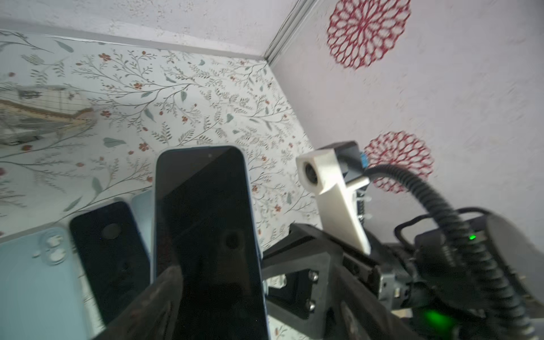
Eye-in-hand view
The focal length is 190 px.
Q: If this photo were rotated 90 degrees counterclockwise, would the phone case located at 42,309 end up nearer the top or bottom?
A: bottom
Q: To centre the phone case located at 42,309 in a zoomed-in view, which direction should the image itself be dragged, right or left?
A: right
